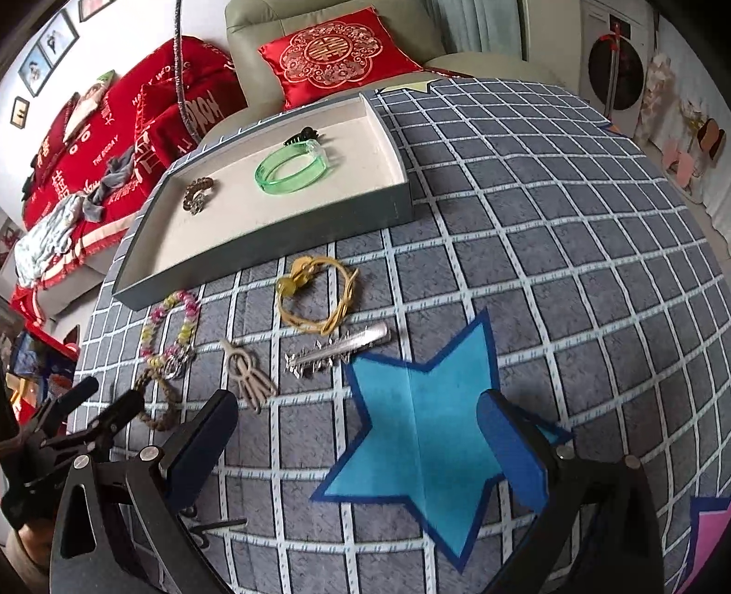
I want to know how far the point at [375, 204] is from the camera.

about 17.7 cm

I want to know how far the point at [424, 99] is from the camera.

about 30.9 cm

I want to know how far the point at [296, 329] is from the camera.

about 17.3 cm

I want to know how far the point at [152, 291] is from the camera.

about 20.8 cm

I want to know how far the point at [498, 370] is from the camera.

about 13.4 cm

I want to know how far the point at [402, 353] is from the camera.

about 15.0 cm

